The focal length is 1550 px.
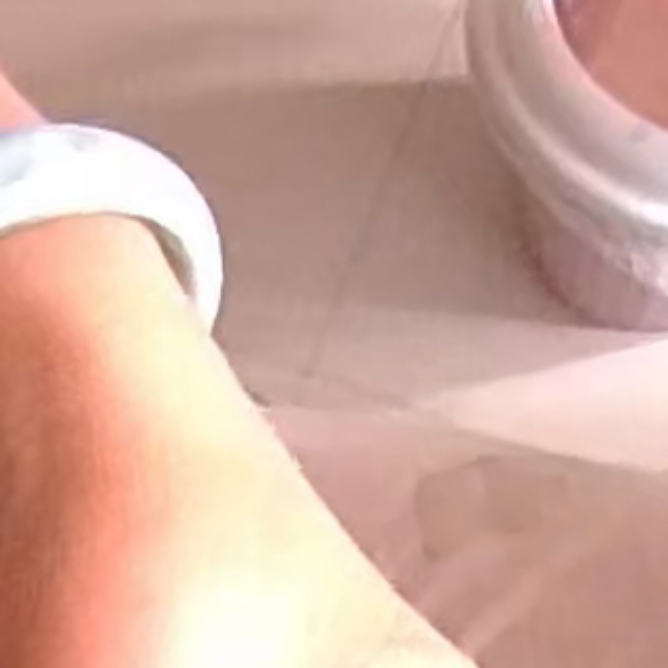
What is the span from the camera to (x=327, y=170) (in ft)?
3.511

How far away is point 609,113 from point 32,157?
51.0 centimetres

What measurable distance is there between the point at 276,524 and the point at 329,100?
2.934 feet

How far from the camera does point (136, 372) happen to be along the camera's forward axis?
185 millimetres

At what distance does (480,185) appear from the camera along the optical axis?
1031 mm

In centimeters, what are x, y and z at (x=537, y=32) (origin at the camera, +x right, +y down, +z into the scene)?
(9.2, -13.7, 69.8)

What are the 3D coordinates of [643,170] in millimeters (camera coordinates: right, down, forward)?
(138, -73, 683)

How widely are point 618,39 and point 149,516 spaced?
2.607 feet

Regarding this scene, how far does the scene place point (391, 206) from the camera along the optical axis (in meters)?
1.059

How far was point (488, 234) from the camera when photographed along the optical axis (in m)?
1.036

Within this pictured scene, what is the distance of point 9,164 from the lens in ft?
0.669

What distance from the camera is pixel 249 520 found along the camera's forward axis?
177mm

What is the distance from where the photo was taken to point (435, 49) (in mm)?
1018

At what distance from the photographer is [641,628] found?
1.142ft

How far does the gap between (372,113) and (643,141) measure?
395 mm

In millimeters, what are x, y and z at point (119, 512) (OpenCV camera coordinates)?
(-23, 19, 171)

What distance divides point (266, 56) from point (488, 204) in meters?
0.183
